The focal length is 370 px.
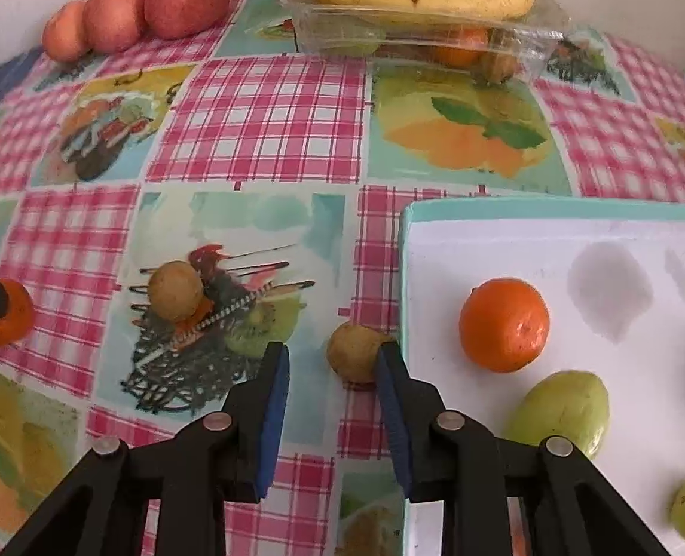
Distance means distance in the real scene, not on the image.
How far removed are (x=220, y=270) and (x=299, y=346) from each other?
0.052 meters

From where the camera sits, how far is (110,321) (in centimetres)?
15.8

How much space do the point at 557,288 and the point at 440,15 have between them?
0.156 meters

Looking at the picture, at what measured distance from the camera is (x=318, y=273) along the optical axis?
6.41 inches

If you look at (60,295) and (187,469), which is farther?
(60,295)

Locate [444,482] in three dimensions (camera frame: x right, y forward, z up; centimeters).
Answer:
(2.2, 6.8, -4.4)

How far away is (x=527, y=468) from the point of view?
0.067 metres

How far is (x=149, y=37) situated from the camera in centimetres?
26.0

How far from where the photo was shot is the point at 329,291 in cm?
16.0

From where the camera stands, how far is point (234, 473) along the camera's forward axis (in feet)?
0.225

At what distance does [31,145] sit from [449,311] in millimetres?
331

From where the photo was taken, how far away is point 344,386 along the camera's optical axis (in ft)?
0.479

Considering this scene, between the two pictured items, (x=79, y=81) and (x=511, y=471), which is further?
(x=79, y=81)

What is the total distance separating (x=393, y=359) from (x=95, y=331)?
0.488 ft

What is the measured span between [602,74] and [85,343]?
418 millimetres

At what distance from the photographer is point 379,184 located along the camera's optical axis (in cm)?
17.3

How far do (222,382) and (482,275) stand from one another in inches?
4.78

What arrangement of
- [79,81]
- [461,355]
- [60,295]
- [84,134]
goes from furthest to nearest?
1. [79,81]
2. [84,134]
3. [60,295]
4. [461,355]

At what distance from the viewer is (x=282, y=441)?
0.453ft

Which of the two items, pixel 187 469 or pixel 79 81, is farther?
pixel 79 81

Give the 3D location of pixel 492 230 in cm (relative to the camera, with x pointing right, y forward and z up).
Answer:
(6.6, 15.0, 2.0)

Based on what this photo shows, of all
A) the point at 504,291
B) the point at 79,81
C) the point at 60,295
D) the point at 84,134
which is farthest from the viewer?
the point at 79,81

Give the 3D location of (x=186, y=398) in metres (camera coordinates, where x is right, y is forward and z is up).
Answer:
(-0.067, 0.145, -0.053)
